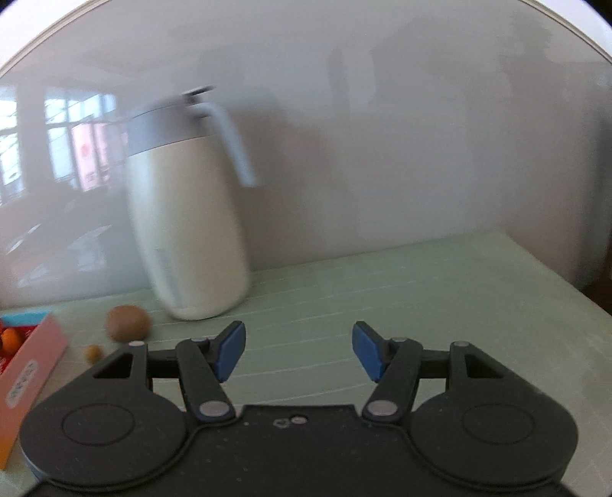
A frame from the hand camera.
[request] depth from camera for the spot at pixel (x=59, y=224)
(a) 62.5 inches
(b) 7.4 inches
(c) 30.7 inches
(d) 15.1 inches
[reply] (d) 15.1 inches
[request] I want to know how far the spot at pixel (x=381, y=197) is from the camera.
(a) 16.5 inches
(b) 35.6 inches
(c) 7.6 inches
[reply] (a) 16.5 inches
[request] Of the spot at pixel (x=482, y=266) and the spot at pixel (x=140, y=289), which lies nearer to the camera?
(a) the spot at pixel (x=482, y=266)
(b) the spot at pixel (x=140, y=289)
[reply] (a) the spot at pixel (x=482, y=266)
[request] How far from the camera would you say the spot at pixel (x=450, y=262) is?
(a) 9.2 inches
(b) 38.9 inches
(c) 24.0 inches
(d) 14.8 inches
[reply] (d) 14.8 inches
